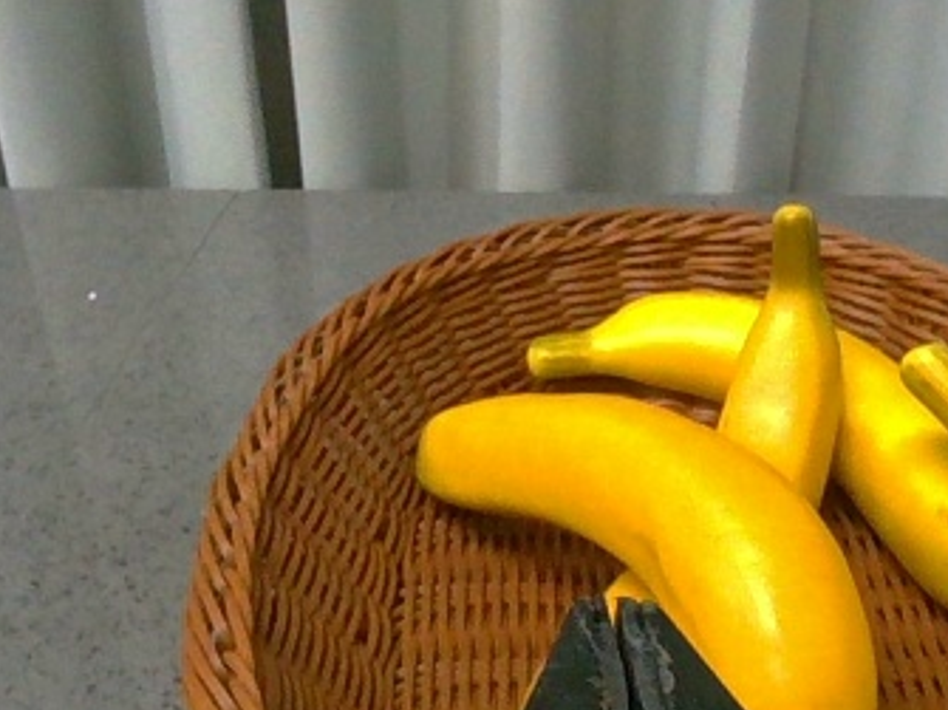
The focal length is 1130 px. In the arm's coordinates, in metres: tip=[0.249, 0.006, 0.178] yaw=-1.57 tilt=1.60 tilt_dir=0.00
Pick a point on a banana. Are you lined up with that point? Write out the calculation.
Banana: at (723, 541)
Going straight down, the gripper lands: below the picture
Error right in the picture ~ 0.042 m
Error up in the picture ~ 0.123 m
Picture right, in the arm's axes = (cos(yaw), sin(yaw)) = (cos(-1.57), sin(-1.57)) = (0.001, -1.000)
Picture up, in the arm's axes = (-sin(yaw), cos(yaw)) = (1.000, 0.001)
Move = error right * picture right + error up * picture up = 0.042 * (0.001, -1.000) + 0.123 * (1.000, 0.001) = (0.123, -0.042) m
New position = tip + move = (0.249, 0.006) + (0.123, -0.042) = (0.372, -0.036) m
Distance to move = sqrt(0.123**2 + (-0.042)**2) = 0.130 m
Lined up (within 0.02 m)? 0.130 >= 0.02, so no
